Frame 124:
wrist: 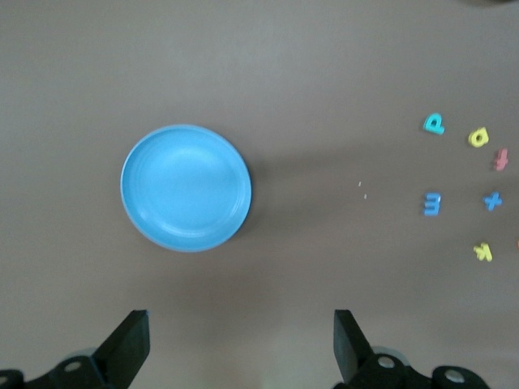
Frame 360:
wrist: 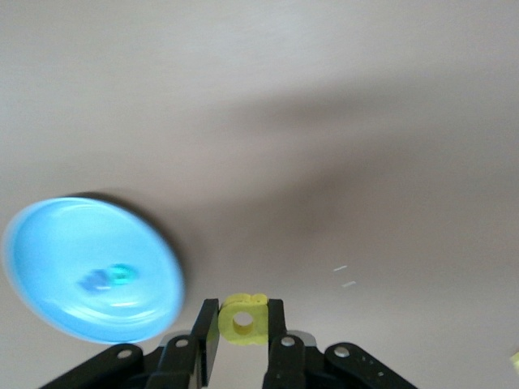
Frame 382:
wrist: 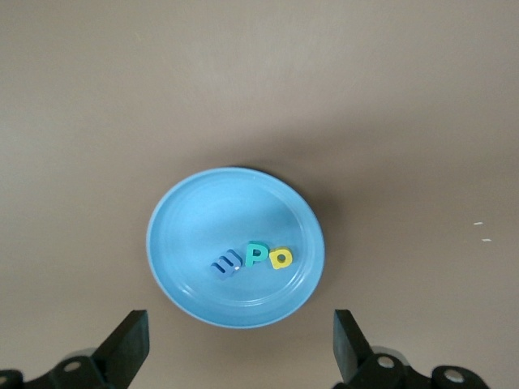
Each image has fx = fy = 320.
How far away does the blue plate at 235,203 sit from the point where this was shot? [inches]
13.8
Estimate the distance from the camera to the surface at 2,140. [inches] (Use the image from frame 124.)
18.5
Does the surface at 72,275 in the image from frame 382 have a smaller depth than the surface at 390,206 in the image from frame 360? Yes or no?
no
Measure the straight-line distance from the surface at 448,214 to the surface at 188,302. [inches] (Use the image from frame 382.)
12.4
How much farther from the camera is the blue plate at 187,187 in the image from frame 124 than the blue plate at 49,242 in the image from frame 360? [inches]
5.4
